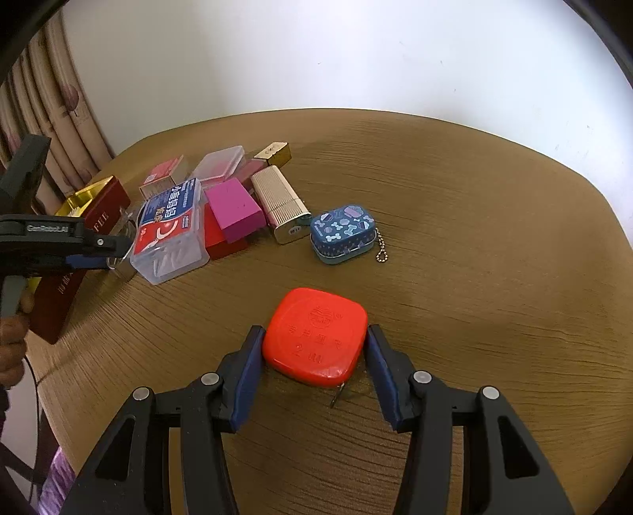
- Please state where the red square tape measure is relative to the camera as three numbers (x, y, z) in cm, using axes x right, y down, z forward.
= (-0.2, 2.3, 11.1)
